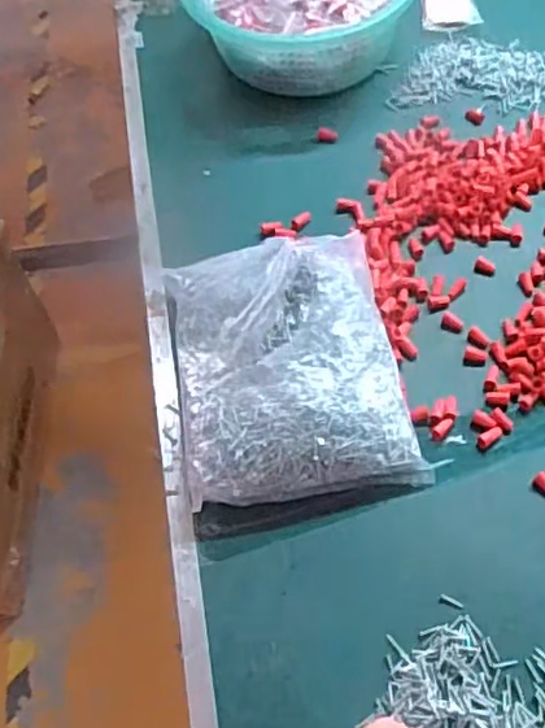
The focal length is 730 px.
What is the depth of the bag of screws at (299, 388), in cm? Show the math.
Endpoints: (281, 236), (313, 497)
Actual span ≈ 23.8 cm
Span in pixels = √((313 - 281)² + (497 - 236)²) = 263 px
Depth = focal length · actual span / span in pixels = 730 · 23.8 / 263 = 66.1 cm
